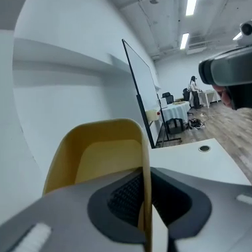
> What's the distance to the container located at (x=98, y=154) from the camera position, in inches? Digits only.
6
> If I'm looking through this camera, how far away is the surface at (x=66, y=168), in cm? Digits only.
15
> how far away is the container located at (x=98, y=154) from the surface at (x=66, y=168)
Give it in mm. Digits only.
59
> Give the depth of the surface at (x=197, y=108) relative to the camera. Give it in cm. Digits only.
284
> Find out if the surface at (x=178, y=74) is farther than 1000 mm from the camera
yep
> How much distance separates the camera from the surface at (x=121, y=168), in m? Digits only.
0.14
